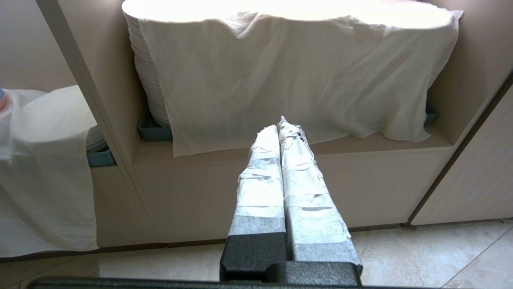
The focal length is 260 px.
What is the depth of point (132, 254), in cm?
86.6
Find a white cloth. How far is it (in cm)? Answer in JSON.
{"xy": [47, 205], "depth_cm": 62.5}
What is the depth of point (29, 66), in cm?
79.4
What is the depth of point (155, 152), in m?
0.644
